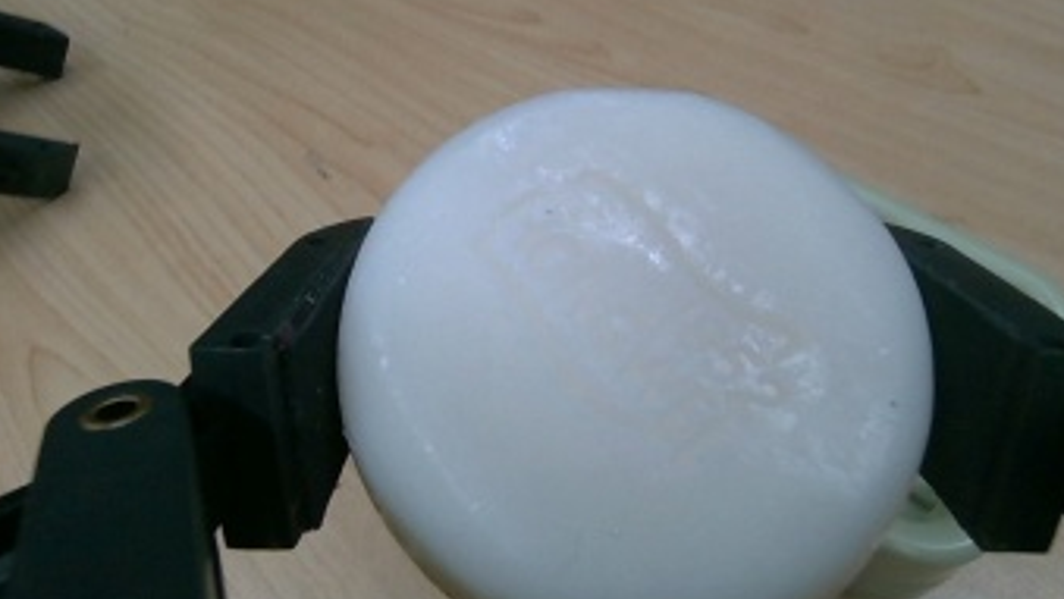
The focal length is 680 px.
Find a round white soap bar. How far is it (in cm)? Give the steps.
Position in the image: (635, 340)
Endpoints: (340, 352), (927, 352)
Span in pixels = 927 - 340 = 587 px
Physical span: about 6.2 cm
Distance from the camera = focal length * physical span / span in pixels = 680 * 6.2 / 587 = 7.2 cm
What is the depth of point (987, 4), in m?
0.28
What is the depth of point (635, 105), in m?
0.08
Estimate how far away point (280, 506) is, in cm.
6.8
